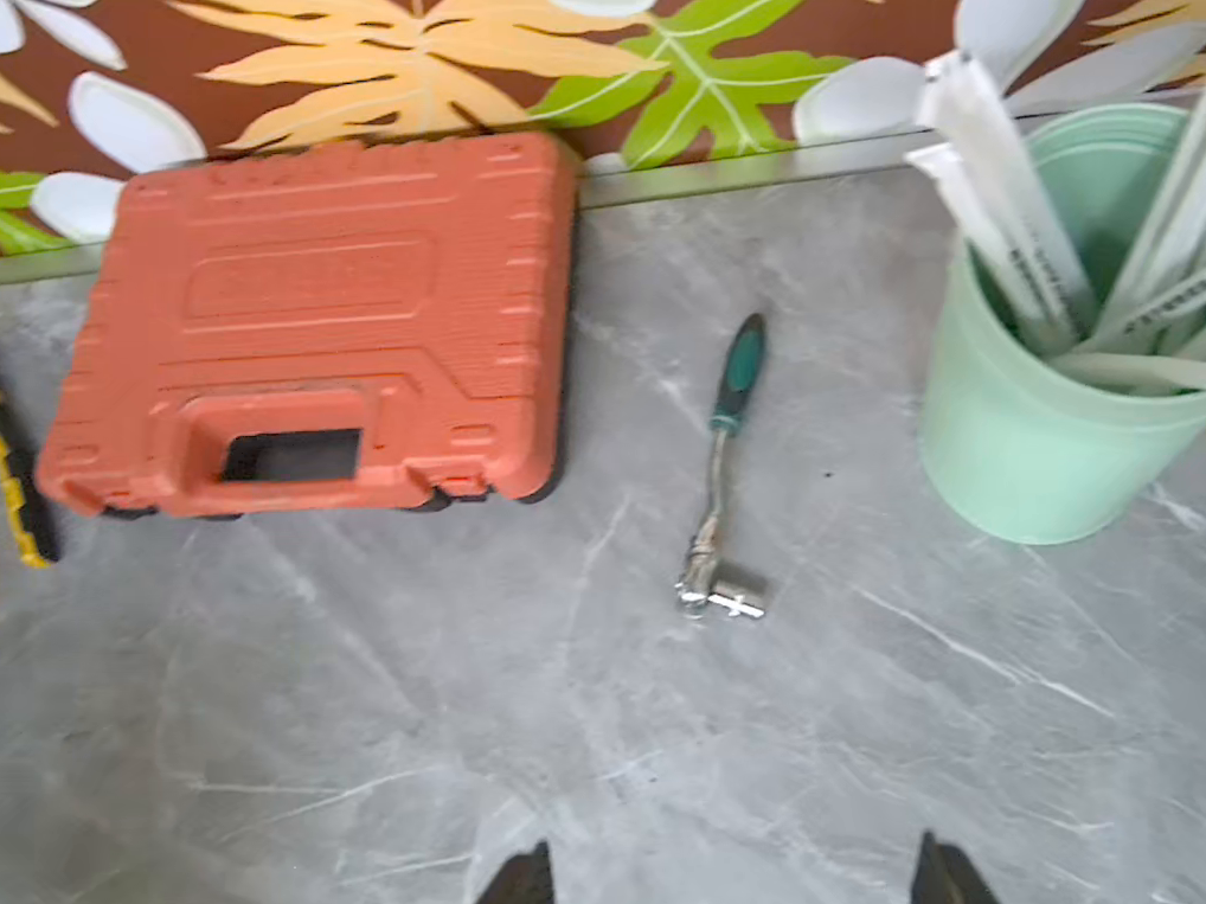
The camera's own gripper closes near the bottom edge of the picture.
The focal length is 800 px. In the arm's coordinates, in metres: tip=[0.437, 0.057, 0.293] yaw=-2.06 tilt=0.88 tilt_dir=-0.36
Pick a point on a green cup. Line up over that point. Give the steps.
Green cup: at (1044, 453)
Going straight down, the gripper lands at: (807, 838)
Offset right in the image ≈ 0.092 m
Offset up in the image ≈ 0.120 m
Image right, in the arm's axes = (cos(yaw), sin(yaw)) = (cos(-2.06), sin(-2.06)) = (-0.470, -0.883)
Image up, in the arm's axes = (-sin(yaw), cos(yaw)) = (0.883, -0.470)
Move = offset right · image right + offset up · image up = 0.092 · (-0.470, -0.883) + 0.120 · (0.883, -0.470) = (0.063, -0.138) m
Goal = tip + move = (0.437, 0.057) + (0.063, -0.138) = (0.500, -0.081) m
Length of the move = √(0.063² + (-0.138)²) = 0.152 m
Lined up before the move (within 0.02 m)? 0.152 ≥ 0.02, so no
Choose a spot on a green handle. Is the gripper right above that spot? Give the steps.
Green handle: at (744, 359)
Going straight down, the gripper lands at: (807, 838)
Offset right in the image ≈ -0.024 m
Offset up in the image ≈ 0.208 m
Image right, in the arm's axes = (cos(yaw), sin(yaw)) = (cos(-2.06), sin(-2.06)) = (-0.470, -0.883)
Image up, in the arm's axes = (-sin(yaw), cos(yaw)) = (0.883, -0.470)
Move = offset right · image right + offset up · image up = -0.024 · (-0.470, -0.883) + 0.208 · (0.883, -0.470) = (0.195, -0.077) m
Goal = tip + move = (0.437, 0.057) + (0.195, -0.077) = (0.632, -0.020) m
Length of the move = √(0.195² + (-0.077)²) = 0.210 m
Lined up (within 0.02 m)? 0.210 ≥ 0.02, so no
